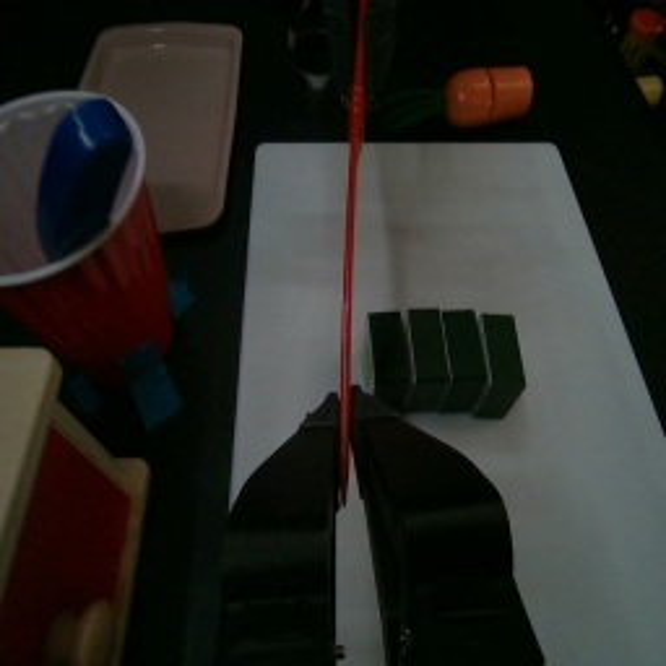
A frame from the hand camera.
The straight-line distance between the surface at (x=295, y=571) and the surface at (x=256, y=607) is 0.3 inches.
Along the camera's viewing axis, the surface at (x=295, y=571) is 2.7 inches out.
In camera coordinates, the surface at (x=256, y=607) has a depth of 2.7 inches.
